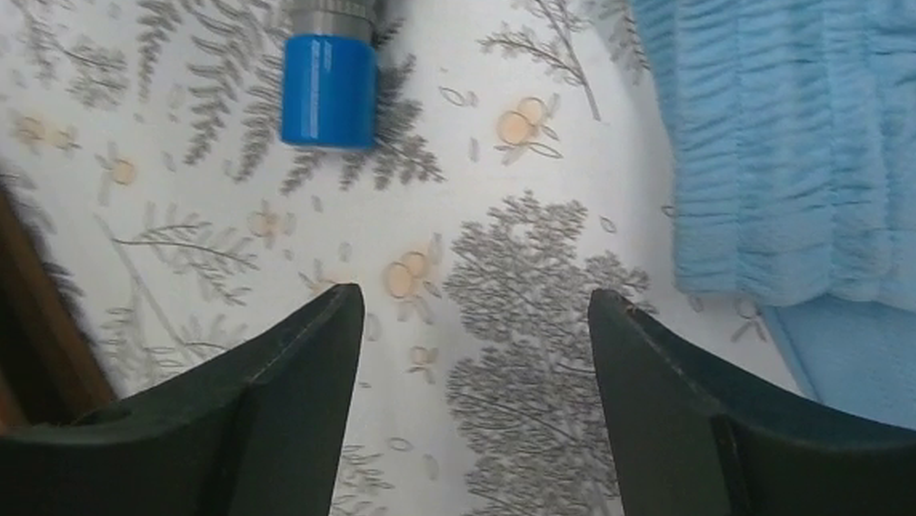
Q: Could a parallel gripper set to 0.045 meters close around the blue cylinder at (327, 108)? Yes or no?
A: Yes.
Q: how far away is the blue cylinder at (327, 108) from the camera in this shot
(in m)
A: 0.179 meters.
